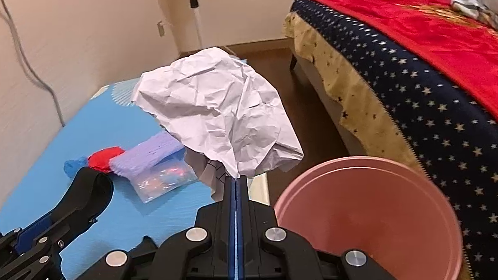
> Pick the nearer of the torn white paper bag at <208, 98> and the pink bin.
the torn white paper bag
> The torn white paper bag at <208, 98> from the pink bin at <375, 205>, distance? A rough figure will do.
about 34 centimetres
